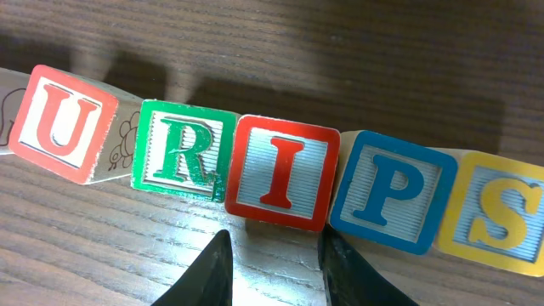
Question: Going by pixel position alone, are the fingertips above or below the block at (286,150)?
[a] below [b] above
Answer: a

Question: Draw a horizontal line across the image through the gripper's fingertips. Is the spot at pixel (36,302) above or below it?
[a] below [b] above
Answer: a

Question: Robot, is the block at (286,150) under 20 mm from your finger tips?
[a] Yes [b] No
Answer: b

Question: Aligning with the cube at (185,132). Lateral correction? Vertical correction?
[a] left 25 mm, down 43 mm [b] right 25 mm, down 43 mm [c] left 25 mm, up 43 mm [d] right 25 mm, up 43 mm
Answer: c

